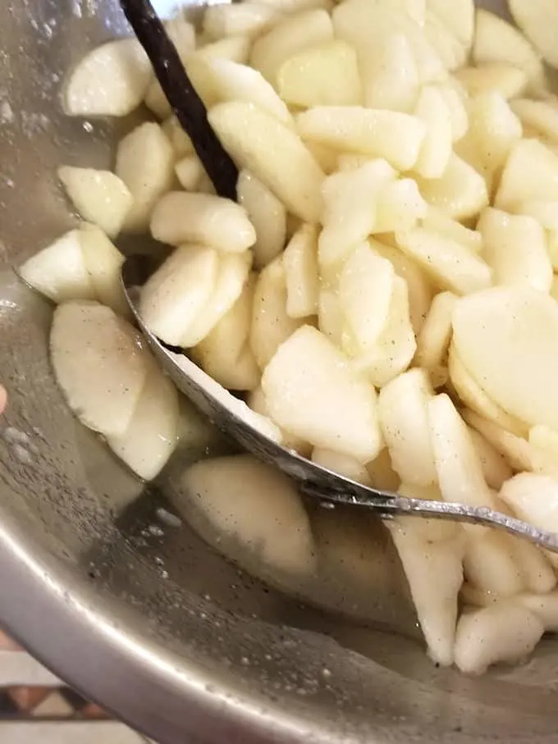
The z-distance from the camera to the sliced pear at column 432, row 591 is 442 millimetres.
